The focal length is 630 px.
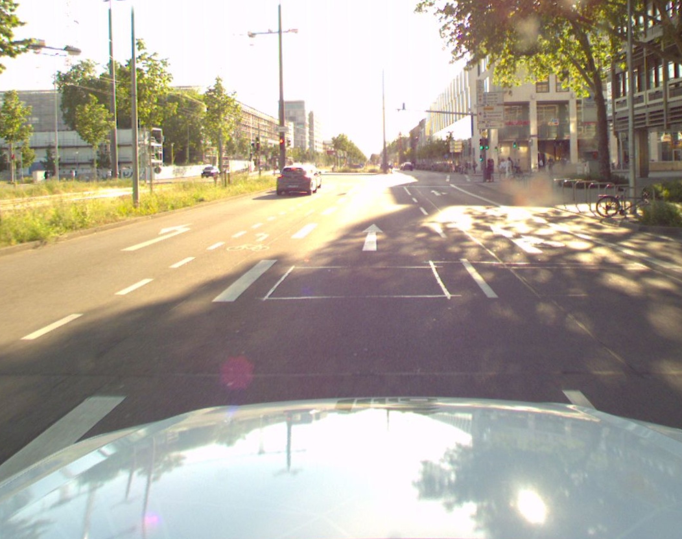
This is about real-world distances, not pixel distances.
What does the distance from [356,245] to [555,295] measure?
503cm

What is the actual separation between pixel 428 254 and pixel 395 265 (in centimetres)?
112

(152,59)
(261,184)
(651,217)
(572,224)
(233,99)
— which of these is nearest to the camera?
(651,217)

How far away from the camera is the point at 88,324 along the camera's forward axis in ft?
21.3

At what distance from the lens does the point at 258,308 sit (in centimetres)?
704

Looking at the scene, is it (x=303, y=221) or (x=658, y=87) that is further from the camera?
(x=658, y=87)

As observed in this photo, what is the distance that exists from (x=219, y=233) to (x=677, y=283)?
951 cm

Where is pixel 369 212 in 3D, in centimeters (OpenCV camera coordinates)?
(93, -186, 2014)

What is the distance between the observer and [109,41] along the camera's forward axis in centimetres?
4677

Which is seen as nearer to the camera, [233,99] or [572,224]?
[572,224]

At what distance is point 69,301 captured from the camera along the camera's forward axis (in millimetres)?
7537

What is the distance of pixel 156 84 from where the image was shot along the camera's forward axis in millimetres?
22438

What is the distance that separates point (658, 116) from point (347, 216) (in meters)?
26.2

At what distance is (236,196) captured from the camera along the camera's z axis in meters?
28.5

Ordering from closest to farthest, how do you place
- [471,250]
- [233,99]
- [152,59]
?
[471,250], [152,59], [233,99]

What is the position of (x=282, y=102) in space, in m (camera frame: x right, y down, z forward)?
(-4.41, -12.66, 46.88)

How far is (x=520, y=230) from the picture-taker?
14884 mm

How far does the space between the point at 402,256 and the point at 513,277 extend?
2.26m

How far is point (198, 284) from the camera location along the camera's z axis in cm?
856

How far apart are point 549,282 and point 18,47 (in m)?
11.0

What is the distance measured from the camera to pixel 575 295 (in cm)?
738

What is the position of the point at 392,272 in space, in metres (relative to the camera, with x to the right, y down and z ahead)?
(0.76, 0.01, 9.09)

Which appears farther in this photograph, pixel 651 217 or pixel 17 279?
pixel 651 217
